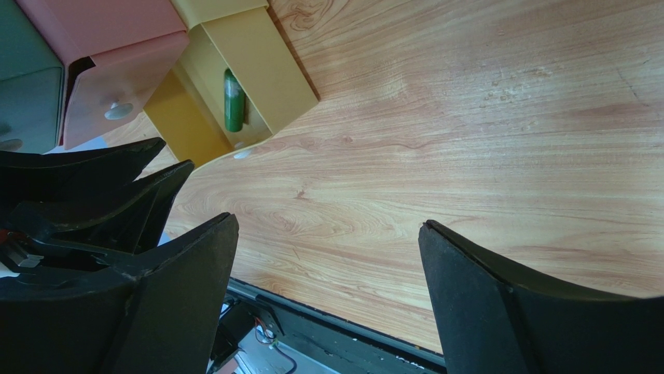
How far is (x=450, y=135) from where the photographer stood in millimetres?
223

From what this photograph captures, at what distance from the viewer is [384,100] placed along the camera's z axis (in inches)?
9.46

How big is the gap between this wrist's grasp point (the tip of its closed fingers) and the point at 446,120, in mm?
121

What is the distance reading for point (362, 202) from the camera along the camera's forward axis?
0.313 m

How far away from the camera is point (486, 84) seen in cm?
19.2

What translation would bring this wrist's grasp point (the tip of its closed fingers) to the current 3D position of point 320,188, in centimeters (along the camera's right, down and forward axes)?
(-0.6, -1.4, 19.2)

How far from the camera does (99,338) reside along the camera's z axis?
2.47 inches

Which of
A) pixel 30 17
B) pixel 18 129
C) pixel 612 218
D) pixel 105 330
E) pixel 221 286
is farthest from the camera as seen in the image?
pixel 18 129

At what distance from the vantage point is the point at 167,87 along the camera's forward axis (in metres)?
0.370

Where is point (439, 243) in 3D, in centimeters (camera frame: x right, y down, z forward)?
(4.0, 2.0, 11.9)

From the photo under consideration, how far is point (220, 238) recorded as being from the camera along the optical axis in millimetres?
130

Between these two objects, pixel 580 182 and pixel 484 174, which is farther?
pixel 484 174

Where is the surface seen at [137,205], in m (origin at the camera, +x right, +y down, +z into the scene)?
(-0.128, 0.013, 0.225)

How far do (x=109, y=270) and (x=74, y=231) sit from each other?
12.0cm

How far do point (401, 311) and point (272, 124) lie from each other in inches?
10.06

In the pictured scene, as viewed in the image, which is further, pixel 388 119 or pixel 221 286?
pixel 388 119

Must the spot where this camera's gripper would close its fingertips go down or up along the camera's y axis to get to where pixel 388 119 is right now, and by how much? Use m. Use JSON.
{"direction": "up", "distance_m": 0.066}

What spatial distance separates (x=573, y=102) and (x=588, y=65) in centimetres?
1.9

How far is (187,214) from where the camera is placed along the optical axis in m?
0.654

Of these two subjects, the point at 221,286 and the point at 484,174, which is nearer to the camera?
the point at 221,286

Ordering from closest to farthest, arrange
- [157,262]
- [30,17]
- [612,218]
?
[157,262] < [30,17] < [612,218]

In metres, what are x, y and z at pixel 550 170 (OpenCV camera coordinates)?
(0.131, -0.009, 0.194)

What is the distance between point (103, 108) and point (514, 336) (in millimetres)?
289

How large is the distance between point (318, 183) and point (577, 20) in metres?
0.237

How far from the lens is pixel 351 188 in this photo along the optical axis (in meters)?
0.312

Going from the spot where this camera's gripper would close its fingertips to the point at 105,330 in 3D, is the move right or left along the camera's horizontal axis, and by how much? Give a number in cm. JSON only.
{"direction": "left", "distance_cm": 4.2}

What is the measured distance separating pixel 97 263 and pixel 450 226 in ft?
0.802
